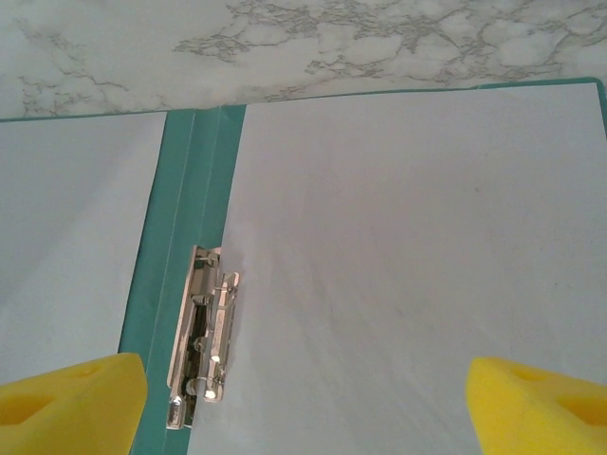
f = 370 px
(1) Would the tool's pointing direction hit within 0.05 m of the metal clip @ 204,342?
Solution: no
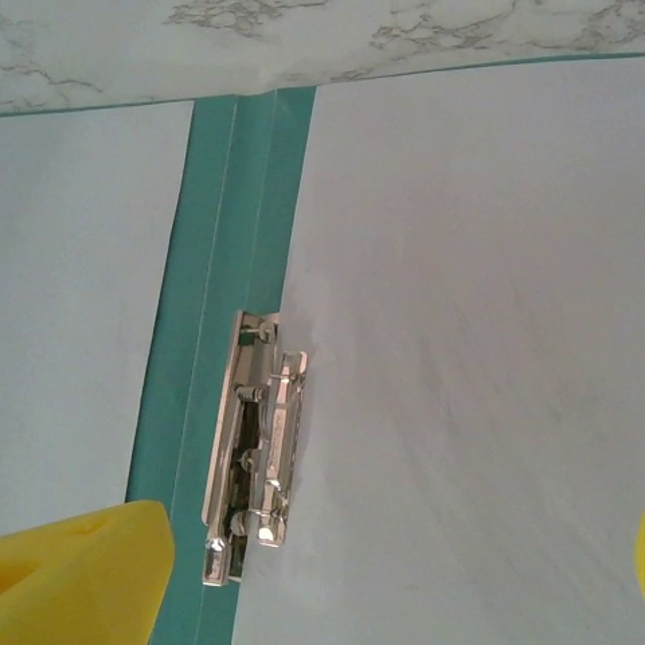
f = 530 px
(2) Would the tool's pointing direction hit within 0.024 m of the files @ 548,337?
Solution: no
